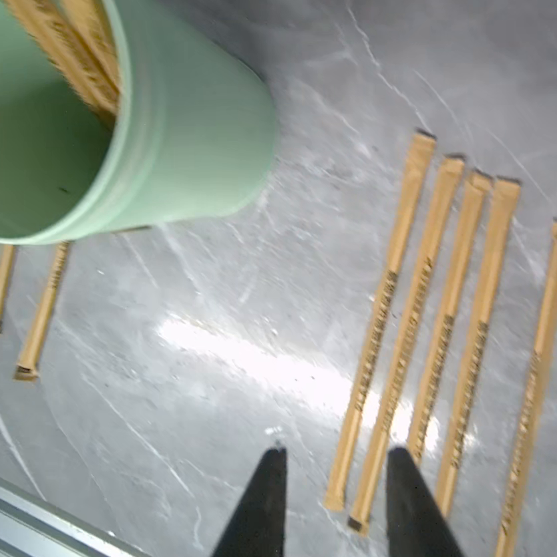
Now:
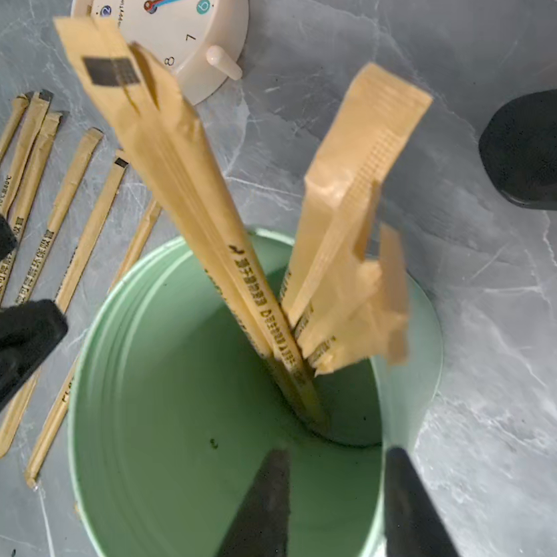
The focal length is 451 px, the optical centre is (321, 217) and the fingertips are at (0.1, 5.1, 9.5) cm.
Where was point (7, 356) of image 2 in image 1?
out of view
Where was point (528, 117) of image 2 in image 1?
out of view
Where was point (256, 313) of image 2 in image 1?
[45, 24]
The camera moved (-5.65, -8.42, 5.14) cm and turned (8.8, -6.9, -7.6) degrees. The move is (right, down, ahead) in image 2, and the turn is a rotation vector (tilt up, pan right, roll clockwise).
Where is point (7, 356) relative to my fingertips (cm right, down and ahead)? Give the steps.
Same point in image 1: out of view, so can't triangulate
Depth by eye ~ 11.5 cm
Right of the camera ~ -8.1 cm
Down from the camera ~ 3.3 cm
From the fingertips = (right, down, depth) - fingertips = (-8.1, 3.3, 11.5) - (0.1, 5.1, 9.5) = (-8.2, -1.8, 2.0) cm
Between the fingers? no
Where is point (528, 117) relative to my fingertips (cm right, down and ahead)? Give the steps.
Same point in image 1: out of view, so can't triangulate
Depth by eye ~ 22.7 cm
Right of the camera ~ 10.4 cm
Down from the camera ~ -4.7 cm
From the fingertips = (right, down, depth) - fingertips = (10.4, -4.7, 22.7) - (0.1, 5.1, 9.5) = (10.3, -9.8, 13.2) cm
Between the fingers? no
